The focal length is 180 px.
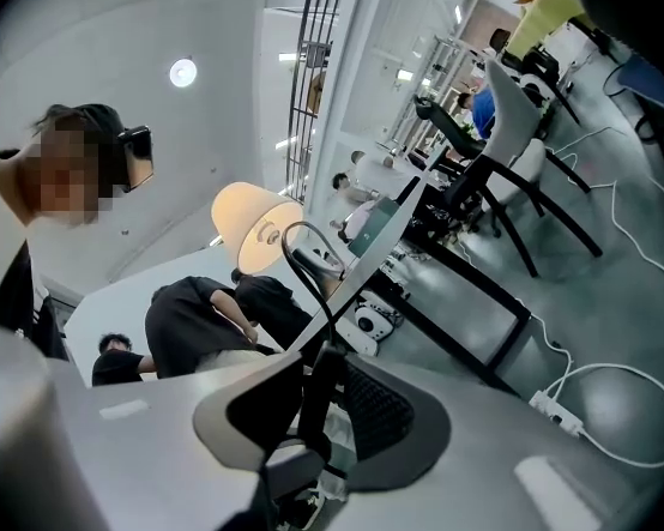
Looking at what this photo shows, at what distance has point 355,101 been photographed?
8.089ft

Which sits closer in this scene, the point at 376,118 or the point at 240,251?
the point at 240,251

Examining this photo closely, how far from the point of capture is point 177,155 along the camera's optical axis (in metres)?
3.08

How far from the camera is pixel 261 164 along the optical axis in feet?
16.18

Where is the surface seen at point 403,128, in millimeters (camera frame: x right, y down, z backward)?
(1289, -2443, -2711)

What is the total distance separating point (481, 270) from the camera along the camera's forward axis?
1.10 m

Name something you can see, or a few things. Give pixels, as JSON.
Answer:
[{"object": "lamp", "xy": [257, 228]}, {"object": "power strip", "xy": [548, 411]}]

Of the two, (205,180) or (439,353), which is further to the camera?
(205,180)

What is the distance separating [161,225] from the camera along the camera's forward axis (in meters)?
3.82

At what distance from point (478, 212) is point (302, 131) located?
385.7 centimetres

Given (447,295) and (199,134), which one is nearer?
(447,295)

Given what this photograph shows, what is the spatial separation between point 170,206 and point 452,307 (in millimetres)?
6114

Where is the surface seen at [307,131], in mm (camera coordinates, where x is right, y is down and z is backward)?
(-520, -2954, -3460)

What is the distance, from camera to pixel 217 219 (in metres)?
0.38

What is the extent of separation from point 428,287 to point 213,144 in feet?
18.31

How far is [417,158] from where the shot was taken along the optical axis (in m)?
2.87

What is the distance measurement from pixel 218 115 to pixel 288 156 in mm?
2031

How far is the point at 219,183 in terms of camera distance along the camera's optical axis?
4.77 metres
